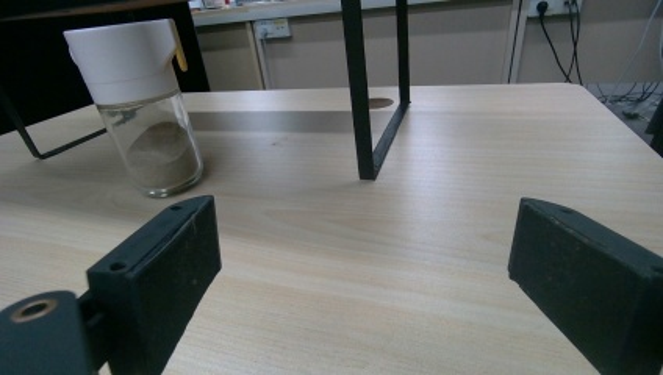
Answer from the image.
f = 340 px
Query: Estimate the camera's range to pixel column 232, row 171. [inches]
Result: 15.0 in
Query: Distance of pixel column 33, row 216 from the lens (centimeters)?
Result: 33.8 cm
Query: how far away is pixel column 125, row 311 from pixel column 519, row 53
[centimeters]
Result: 160.9 cm
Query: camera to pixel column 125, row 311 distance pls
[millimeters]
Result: 61 mm
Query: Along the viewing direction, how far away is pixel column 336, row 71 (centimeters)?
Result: 163.1 cm
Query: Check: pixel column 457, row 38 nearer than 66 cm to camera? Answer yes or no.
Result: No
